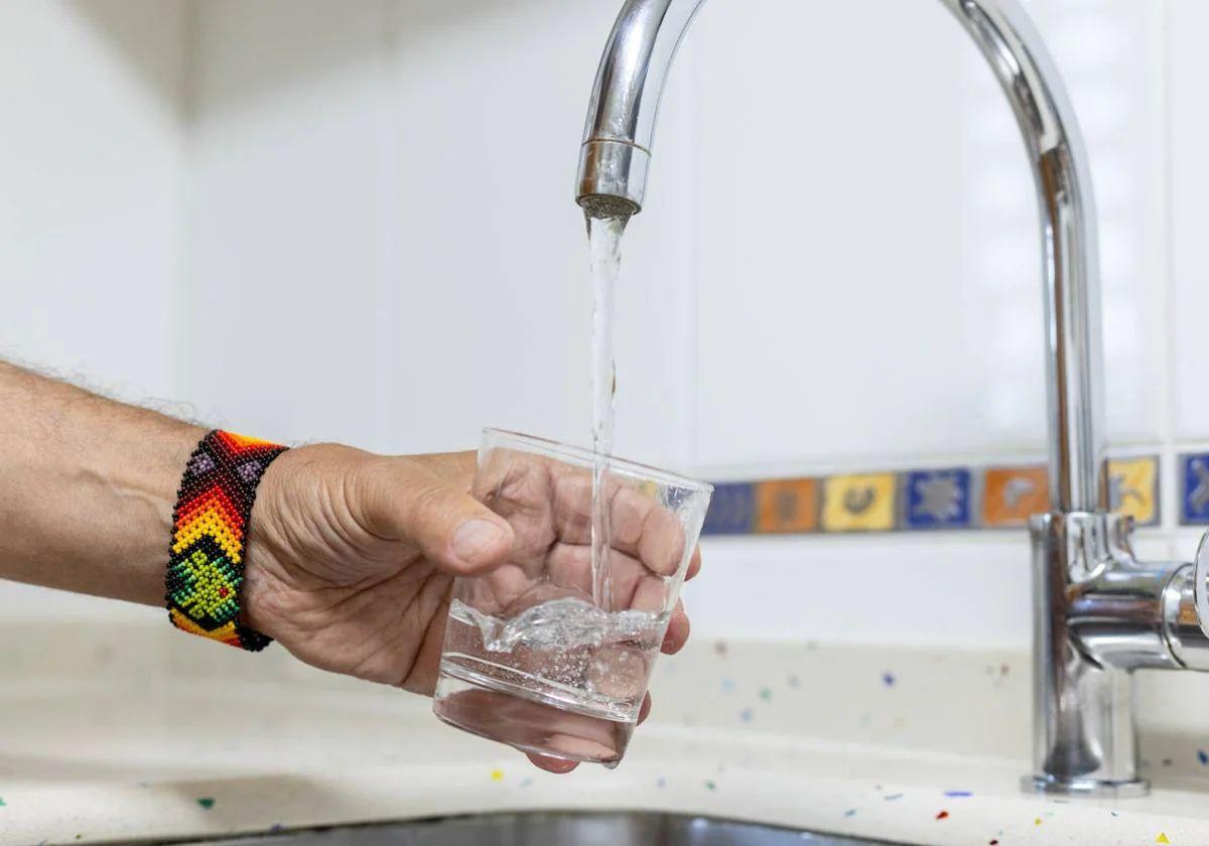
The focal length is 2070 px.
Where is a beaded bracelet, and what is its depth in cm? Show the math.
Location: (216, 538)
Edges: (204, 635), (228, 431)
Size in pixels = √((228 - 204)² + (635 - 431)²) = 205 px
Physical size ≈ 6.9 cm
Distance = focal length · physical size / size in pixels = 2070 · 6.9 / 205 = 69.7 cm
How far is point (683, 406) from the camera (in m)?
0.978
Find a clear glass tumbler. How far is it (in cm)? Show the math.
Location: (556, 605)
Edges: (522, 748), (612, 458)
Size in pixels = √((612 - 522)² + (748 - 458)²) = 304 px
Physical size ≈ 8.7 cm
Distance = focal length · physical size / size in pixels = 2070 · 8.7 / 304 = 59.2 cm
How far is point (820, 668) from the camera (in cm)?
89.1
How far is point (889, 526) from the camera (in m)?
0.881
